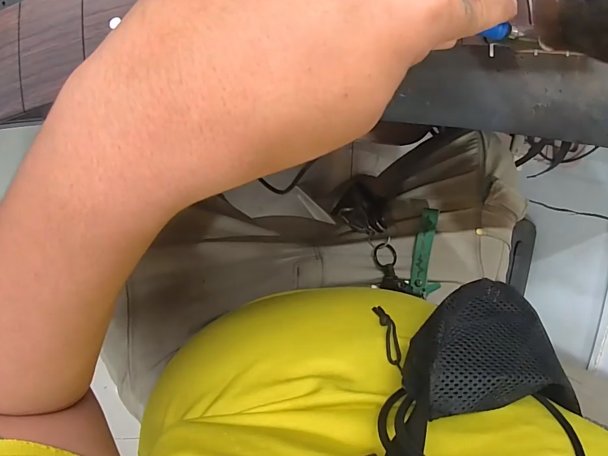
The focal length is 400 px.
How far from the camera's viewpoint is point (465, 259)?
18.19 inches

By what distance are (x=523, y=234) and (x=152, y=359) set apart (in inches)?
35.21

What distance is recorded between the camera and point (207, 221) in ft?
1.309

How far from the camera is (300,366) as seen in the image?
11.05 inches

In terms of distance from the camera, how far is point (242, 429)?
22.6 centimetres

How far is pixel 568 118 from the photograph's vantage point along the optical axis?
9.58 inches

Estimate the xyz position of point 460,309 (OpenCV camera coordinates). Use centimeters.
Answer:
(11.0, 6.0, 26.8)

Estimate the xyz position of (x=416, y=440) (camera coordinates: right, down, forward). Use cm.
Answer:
(5.3, 11.3, 18.4)

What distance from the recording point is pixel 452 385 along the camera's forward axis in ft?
0.711

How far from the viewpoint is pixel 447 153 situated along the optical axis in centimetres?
52.7

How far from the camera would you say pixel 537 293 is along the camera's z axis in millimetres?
935

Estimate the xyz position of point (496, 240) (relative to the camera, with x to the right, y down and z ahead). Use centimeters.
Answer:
(25.1, 1.8, 48.4)

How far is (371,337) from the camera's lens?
0.302 m
